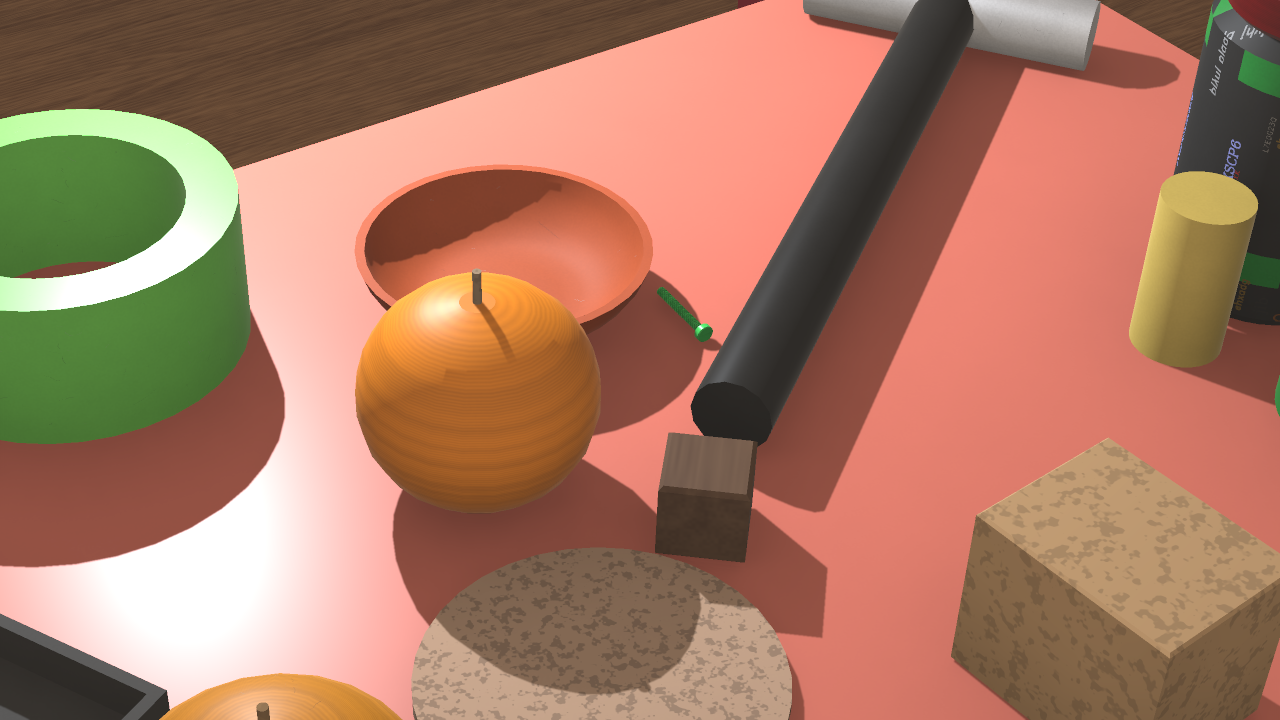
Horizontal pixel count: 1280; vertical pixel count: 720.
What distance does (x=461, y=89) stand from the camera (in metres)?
2.364

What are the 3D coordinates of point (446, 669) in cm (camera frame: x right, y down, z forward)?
(-5.0, 7.9, 54.0)

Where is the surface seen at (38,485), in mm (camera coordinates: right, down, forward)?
(-170, 36, 596)

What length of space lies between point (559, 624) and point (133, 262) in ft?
0.537

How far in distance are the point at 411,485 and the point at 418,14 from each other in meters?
1.987

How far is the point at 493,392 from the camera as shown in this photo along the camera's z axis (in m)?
0.552

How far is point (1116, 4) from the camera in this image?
8.452 feet

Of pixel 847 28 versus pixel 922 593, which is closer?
pixel 922 593

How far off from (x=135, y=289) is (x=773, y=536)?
192 mm

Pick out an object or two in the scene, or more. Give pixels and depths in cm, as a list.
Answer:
- bowl (509, 237): 69.1 cm
- hammer (865, 185): 69.0 cm

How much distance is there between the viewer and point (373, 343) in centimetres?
57.1

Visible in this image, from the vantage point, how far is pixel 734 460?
1.891 ft

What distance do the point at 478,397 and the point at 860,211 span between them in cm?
18.1

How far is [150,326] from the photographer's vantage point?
1.965 feet

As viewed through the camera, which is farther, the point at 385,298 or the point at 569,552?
the point at 385,298

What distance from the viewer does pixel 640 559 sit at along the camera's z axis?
0.575 meters

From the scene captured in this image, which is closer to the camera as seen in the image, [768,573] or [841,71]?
[768,573]

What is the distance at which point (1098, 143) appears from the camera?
29.92 inches
